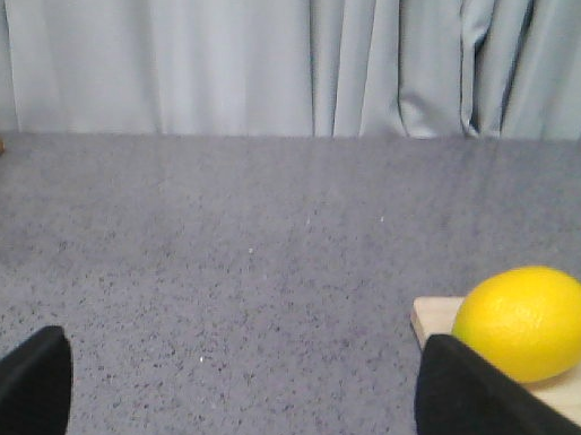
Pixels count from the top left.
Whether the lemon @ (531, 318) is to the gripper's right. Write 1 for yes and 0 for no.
1
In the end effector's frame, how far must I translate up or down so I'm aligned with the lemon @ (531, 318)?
3.8 inches down
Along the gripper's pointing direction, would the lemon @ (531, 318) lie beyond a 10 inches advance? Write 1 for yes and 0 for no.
0
